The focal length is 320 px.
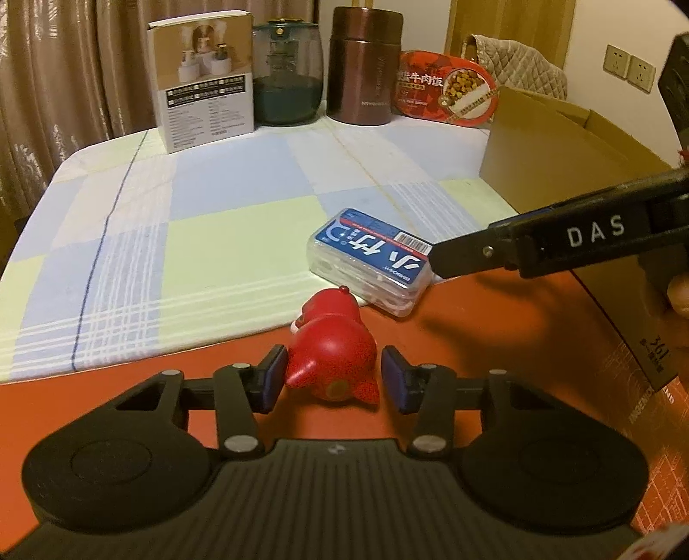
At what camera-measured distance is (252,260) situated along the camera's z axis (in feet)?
0.801

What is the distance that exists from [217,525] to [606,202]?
12.4 cm

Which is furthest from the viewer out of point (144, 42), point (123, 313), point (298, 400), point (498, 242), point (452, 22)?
point (144, 42)

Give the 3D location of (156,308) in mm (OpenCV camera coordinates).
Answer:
(-129, 25, 204)

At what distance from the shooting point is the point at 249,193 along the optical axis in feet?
1.021

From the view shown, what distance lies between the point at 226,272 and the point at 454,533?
22.7 centimetres

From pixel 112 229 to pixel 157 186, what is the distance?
0.080 m

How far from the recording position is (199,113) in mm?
362

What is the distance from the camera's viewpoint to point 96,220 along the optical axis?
27.0 cm

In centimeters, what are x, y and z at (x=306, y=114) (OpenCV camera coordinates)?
(-4.5, -24.3, 44.7)

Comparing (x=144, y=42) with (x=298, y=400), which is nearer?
(x=298, y=400)

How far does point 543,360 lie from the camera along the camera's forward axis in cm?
19.3

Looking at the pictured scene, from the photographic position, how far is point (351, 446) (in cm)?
6.1

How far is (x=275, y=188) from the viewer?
1.048 ft

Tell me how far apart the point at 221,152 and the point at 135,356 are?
29.2 cm

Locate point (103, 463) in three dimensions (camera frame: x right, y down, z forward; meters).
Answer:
(-0.047, 0.038, 0.044)

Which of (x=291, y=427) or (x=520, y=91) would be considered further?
(x=520, y=91)

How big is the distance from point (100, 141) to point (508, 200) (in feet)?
4.741

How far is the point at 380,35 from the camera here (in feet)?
1.234

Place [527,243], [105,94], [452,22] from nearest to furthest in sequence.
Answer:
1. [527,243]
2. [452,22]
3. [105,94]

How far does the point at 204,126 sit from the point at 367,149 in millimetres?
224

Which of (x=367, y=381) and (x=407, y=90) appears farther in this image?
(x=407, y=90)

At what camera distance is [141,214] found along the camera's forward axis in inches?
11.01
